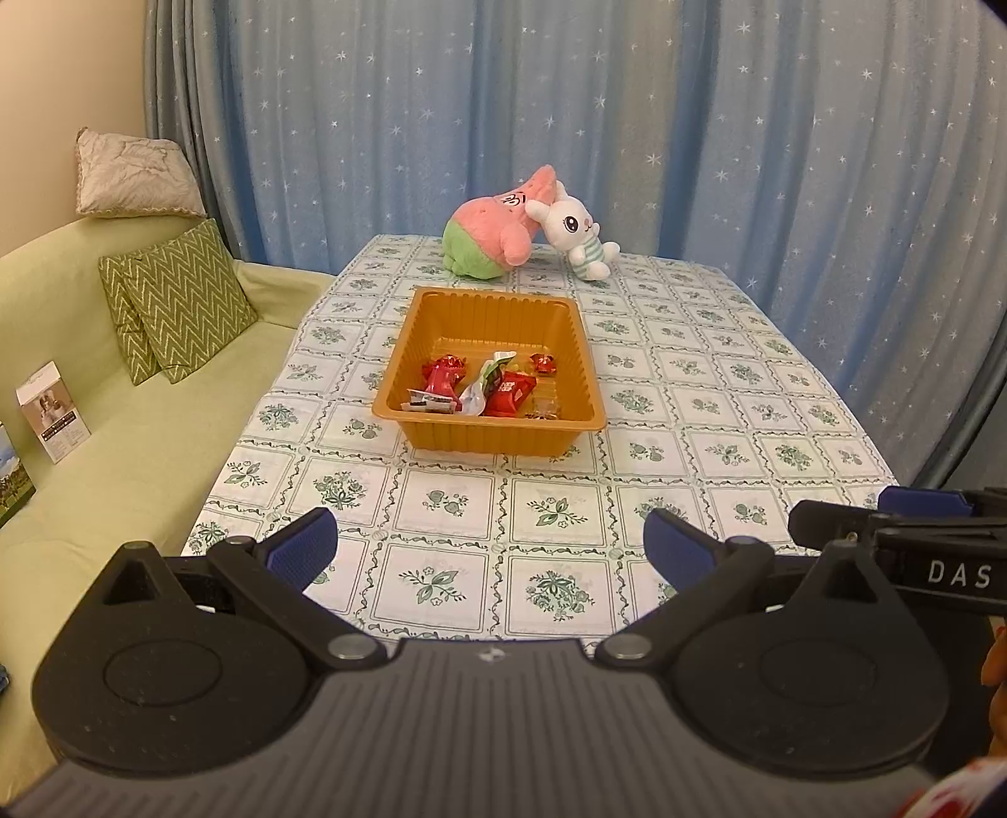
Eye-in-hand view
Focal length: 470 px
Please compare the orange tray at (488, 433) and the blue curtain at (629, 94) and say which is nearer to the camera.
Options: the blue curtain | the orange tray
the orange tray
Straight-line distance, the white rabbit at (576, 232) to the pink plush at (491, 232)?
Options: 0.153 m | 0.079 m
0.153 m
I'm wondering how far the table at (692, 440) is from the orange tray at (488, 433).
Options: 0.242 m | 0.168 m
0.242 m
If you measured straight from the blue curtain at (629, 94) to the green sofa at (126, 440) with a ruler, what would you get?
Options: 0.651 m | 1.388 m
1.388 m
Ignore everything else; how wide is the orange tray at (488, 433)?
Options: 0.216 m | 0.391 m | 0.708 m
0.216 m
